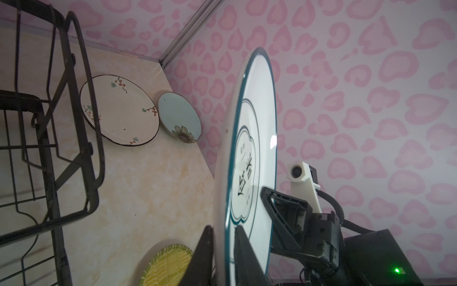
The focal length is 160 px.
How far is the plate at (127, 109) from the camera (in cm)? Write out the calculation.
True span ~ 19.8 cm
Edges: (122, 77), (132, 145)
Span in the image = sqrt((132 - 122)**2 + (145 - 77)**2) = 69 px
Depth = focal length * true span / span in the image = 160 * 19.8 / 69 = 45.9 cm
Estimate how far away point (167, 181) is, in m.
0.478
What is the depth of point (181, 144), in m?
0.581
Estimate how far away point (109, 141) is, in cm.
39.6
